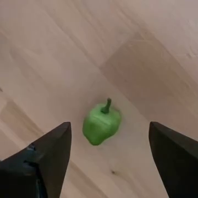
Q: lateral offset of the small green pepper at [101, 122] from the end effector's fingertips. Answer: Left by 0.6 cm
